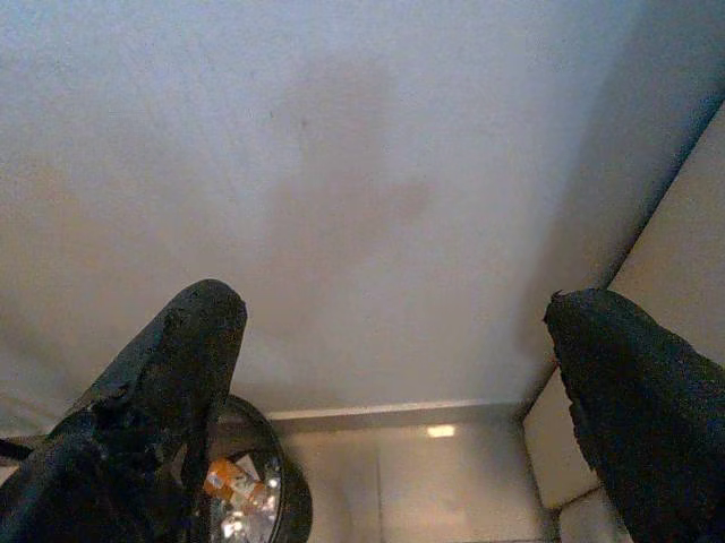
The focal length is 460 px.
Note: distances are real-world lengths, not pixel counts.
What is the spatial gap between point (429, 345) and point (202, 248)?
307 mm

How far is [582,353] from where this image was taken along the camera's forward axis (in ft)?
0.293

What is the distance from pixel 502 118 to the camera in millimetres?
306

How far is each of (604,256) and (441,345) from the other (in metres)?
0.222

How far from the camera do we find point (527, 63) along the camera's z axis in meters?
0.274

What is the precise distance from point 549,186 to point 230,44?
252 millimetres

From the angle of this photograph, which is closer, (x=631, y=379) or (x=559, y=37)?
(x=631, y=379)

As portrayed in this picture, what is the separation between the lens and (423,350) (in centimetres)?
59.0

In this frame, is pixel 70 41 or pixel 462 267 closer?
pixel 70 41

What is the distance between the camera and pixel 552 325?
102 mm

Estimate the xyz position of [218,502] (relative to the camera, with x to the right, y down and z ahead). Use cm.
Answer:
(-24.2, 39.5, 76.5)

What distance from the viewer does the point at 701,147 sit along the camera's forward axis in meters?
0.314

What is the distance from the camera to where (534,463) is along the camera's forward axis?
0.772 metres

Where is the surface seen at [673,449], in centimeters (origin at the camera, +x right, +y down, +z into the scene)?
(4.4, 2.6, 6.4)

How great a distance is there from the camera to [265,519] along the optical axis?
76.3 centimetres

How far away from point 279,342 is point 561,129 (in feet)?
1.266

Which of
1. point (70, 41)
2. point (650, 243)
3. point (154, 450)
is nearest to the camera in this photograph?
point (154, 450)

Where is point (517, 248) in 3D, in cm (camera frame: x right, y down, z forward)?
(14.2, -1.7, 42.3)

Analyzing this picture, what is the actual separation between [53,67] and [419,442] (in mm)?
791

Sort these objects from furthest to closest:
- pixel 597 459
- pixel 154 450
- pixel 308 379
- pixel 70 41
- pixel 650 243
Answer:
pixel 308 379 > pixel 650 243 > pixel 70 41 > pixel 597 459 > pixel 154 450

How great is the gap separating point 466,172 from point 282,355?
35.3cm

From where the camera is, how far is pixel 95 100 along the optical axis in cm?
28.5

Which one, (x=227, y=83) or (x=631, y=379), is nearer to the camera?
(x=631, y=379)
